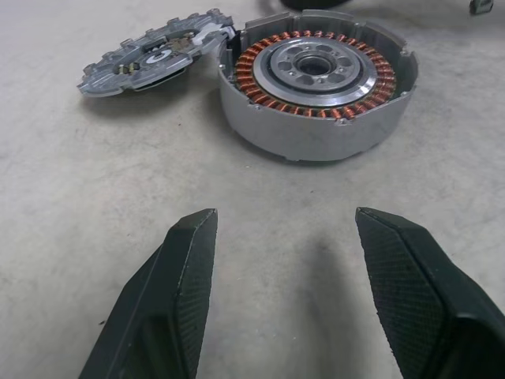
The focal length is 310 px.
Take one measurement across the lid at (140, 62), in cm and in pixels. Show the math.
Physical size ≈ 7.2 cm
Opposite edges: (80, 90), (232, 22)
Apparent size = √((232 − 80)² + (90 − 22)²) = 167 px
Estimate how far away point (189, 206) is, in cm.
11.0
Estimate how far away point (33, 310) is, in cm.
9.0
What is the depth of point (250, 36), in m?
0.139
